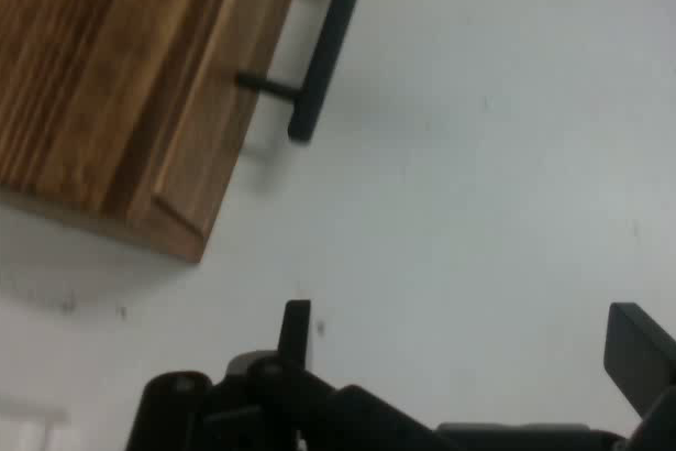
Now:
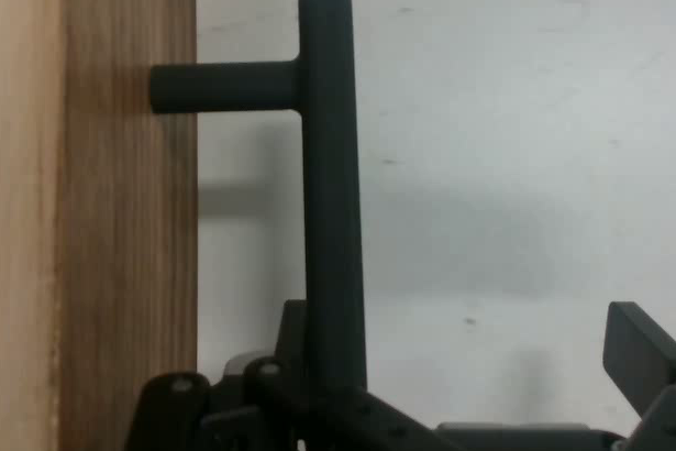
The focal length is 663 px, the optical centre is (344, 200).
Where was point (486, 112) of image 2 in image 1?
[530, 16]
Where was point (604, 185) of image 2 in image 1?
[576, 66]
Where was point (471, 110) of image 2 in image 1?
[522, 12]
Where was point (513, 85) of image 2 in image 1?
[548, 7]
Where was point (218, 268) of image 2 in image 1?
[373, 46]
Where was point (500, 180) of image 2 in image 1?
[526, 49]
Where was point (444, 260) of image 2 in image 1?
[485, 76]
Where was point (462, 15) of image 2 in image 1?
out of view
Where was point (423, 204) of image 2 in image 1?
[484, 48]
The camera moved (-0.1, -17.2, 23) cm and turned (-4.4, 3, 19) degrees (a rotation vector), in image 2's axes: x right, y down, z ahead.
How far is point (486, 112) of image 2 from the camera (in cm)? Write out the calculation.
Match in image 1: (530, 16)
Lens distortion: small
Without the rotation = (530, 16) rotated by (4.4, -3, -19) degrees = (419, -83)
Parallax in y = -83 − 112 = -195 px
Pixels from centre = -83 − 200 = -283 px
Depth = (focal length × move down − pixels from centre × move ahead) / parallax = (663 × (-17.2) − (-283) × 23) / (-195) = (-11403.6 − (-6509)) / (-195) = -4894.6 / (-195) = 25.1 cm
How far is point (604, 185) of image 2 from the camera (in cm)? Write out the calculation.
Match in image 1: (576, 66)
Lens distortion: small
Without the rotation = (576, 66) rotated by (4.4, -3, -19) degrees = (478, -48)
Parallax in y = -48 − 185 = -233 px
Pixels from centre = -48 − 200 = -248 px
Depth = (focal length × move down − pixels from centre × move ahead) / parallax = (663 × (-17.2) − (-248) × 23) / (-233) = (-11403.6 − (-5704)) / (-233) = -5699.6 / (-233) = 24.5 cm
